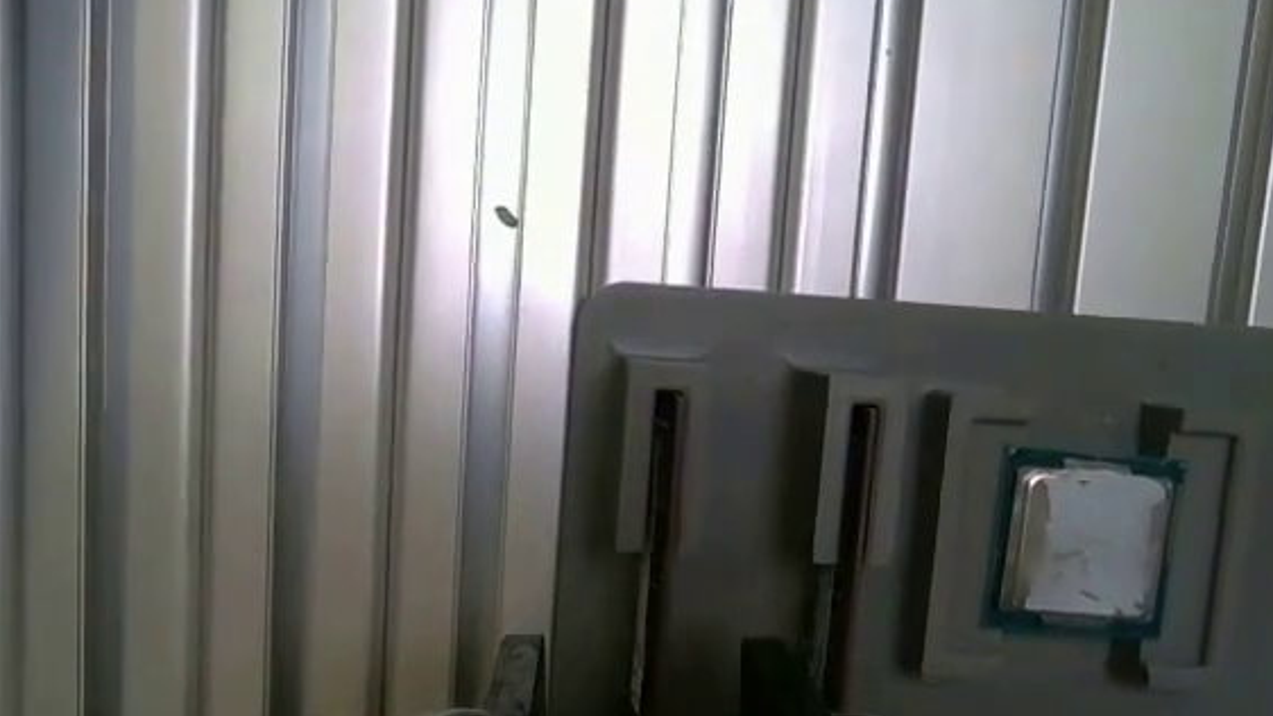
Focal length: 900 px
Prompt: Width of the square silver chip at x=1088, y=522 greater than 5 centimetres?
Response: Nope.

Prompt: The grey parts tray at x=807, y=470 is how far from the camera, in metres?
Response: 0.180 metres.

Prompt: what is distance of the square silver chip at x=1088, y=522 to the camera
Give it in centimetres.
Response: 17.5 centimetres.

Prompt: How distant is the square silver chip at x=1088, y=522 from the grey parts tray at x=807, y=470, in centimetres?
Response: 5.5 centimetres.

